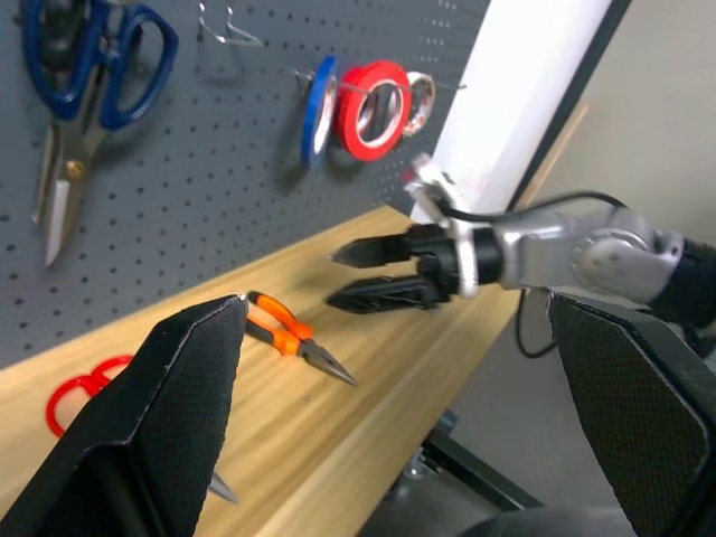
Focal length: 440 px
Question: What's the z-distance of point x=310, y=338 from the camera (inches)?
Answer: 18.2 in

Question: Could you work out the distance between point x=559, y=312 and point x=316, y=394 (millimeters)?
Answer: 345 mm

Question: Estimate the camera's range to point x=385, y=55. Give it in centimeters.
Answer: 52.9 cm

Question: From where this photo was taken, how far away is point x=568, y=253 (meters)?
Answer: 0.348 m

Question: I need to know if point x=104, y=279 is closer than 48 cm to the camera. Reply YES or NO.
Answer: YES

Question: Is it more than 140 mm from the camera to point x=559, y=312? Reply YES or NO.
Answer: NO

